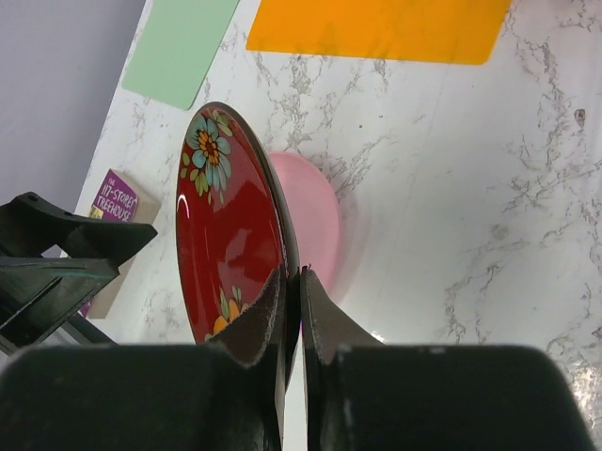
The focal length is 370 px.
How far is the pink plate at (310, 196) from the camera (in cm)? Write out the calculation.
Physical span: about 13.6 cm
Edge pixels: (296, 154), (333, 282)
Span in the image = sqrt((333 - 296)^2 + (282 - 154)^2) = 133 px
Depth = focal length * physical span / span in the image = 370 * 13.6 / 133 = 37.8 cm
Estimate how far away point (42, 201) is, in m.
0.324
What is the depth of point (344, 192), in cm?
37.7
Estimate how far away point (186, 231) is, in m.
0.242
